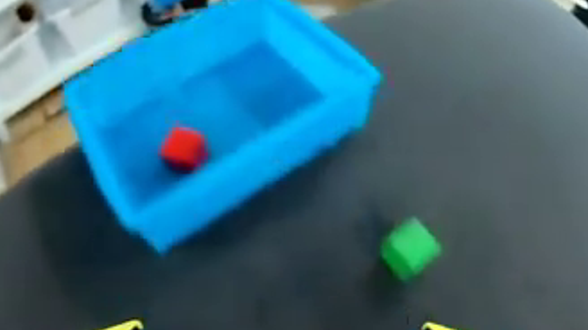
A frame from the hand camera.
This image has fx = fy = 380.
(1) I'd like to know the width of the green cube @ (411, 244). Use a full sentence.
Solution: From the image, the width of the green cube @ (411, 244) is estimated at 4.1 centimeters.
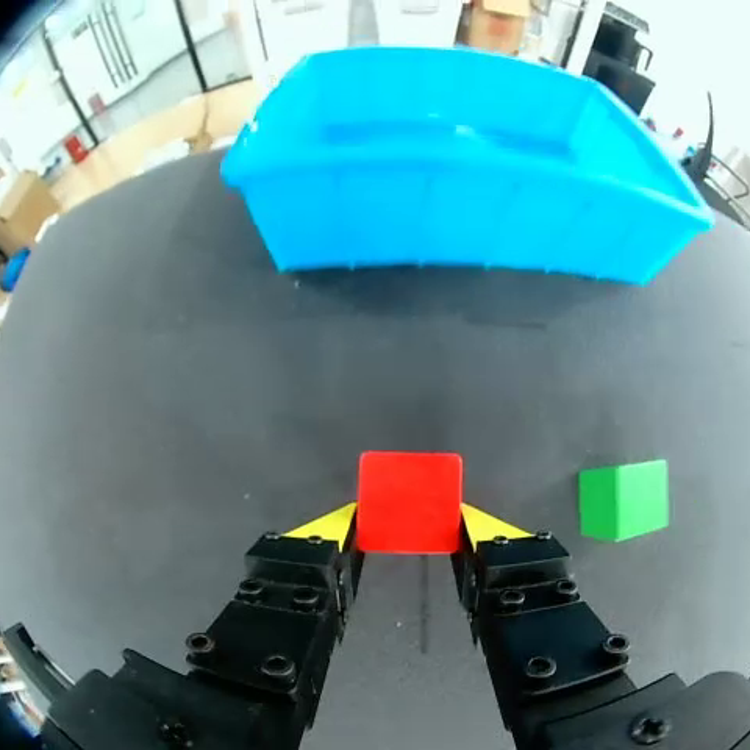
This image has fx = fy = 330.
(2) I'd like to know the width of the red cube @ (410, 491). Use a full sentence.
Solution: From the image, the width of the red cube @ (410, 491) is estimated at 3.0 centimeters.
